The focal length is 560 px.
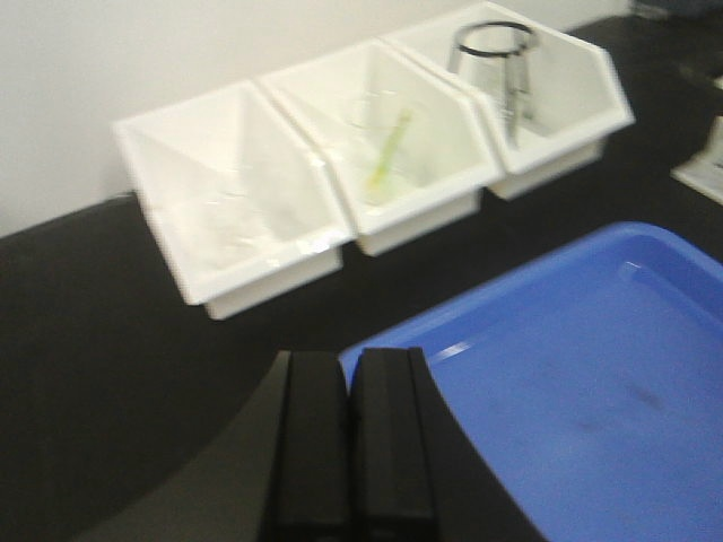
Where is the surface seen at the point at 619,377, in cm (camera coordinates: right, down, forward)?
(20.3, 9.6, 42.6)

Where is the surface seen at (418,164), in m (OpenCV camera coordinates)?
(0.074, -0.095, 0.611)

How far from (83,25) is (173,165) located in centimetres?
16.3

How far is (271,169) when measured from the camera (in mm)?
595

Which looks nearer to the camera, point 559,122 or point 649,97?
point 559,122

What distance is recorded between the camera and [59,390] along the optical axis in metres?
0.486

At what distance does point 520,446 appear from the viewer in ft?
1.299

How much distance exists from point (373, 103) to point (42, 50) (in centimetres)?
35.5

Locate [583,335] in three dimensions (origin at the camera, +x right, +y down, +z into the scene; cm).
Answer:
(18.9, 7.0, 45.6)

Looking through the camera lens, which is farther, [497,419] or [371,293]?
[371,293]

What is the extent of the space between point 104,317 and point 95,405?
0.100m

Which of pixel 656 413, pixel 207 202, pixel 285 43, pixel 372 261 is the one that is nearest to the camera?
pixel 656 413

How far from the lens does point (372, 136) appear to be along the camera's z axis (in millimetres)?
632

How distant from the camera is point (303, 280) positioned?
537mm

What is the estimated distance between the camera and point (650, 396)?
412 millimetres

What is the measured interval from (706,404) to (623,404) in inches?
2.23

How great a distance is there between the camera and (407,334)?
44.0cm

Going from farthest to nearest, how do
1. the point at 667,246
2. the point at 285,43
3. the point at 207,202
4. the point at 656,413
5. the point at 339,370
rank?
the point at 285,43, the point at 207,202, the point at 667,246, the point at 656,413, the point at 339,370

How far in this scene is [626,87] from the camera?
724 mm

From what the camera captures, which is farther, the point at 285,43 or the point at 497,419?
the point at 285,43

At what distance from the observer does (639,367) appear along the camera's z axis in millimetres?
430

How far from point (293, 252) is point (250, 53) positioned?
0.304 meters

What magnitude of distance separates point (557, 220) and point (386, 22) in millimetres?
349
